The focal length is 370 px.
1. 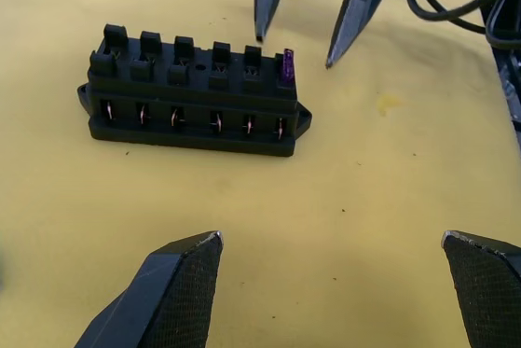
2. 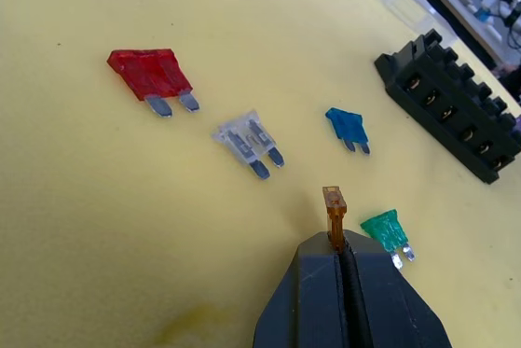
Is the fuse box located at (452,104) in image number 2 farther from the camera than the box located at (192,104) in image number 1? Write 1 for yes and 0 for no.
1

